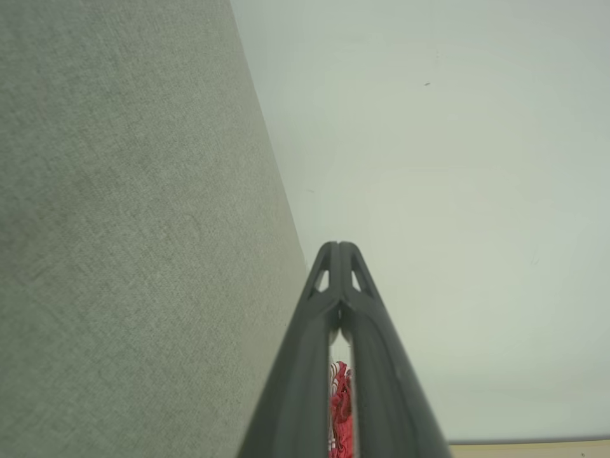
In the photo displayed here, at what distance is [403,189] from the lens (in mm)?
648

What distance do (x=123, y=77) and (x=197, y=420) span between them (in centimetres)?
21.9

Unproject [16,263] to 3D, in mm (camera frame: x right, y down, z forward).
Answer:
(-111, 13, 121)

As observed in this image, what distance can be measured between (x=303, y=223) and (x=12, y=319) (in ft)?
1.98

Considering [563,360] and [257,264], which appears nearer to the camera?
[257,264]

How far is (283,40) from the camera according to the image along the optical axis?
528 mm

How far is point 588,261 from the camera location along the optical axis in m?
0.65

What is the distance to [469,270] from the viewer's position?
72.2cm

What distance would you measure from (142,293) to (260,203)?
20.1cm

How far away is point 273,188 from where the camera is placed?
16.60 inches

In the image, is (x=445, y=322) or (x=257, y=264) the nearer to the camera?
(x=257, y=264)

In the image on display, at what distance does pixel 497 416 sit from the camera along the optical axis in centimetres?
96.0

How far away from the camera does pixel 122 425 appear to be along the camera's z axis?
0.15 m

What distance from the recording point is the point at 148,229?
0.18 m

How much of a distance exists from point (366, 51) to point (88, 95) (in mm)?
487

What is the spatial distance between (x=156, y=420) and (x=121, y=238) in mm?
105

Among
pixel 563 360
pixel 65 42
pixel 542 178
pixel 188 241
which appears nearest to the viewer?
pixel 65 42

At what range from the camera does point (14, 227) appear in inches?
4.77

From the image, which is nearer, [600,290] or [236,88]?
[236,88]

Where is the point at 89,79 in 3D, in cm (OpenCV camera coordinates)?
(-10.6, -7.3, 15.7)

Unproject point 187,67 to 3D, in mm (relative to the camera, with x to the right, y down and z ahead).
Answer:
(-90, -123, 244)

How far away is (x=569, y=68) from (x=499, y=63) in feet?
0.35

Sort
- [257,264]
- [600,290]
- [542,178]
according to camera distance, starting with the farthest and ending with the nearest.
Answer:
[600,290], [542,178], [257,264]
